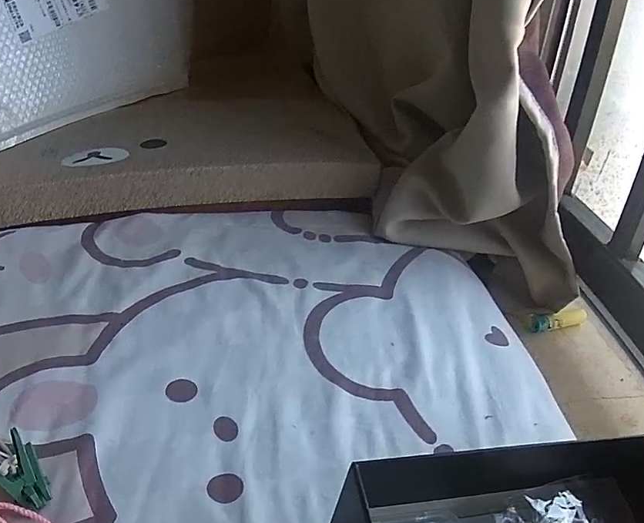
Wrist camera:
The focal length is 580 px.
- Determine whether the green clothespin at pixel (x=27, y=470) or the spot at (x=189, y=166) is closer to the camera. Reply in plain English.
- I'd say the green clothespin at pixel (x=27, y=470).
- How far is the spot at (x=516, y=186) from where the picture was taken? Report lengths in mm. Reply in plain English.
- Roughly 524 mm from the viewpoint.
- Along the viewing direction, how far away is the white bubble mailer at pixel (x=30, y=23)? Report lengths in mm. Reply in plain English.
- Somewhere near 548 mm.
- Measure the straight-line distance from the spot at (x=189, y=166) to the green clothespin at pixel (x=27, y=470). Report lengths in mm. Reply in plain English.
- My estimate is 332 mm.
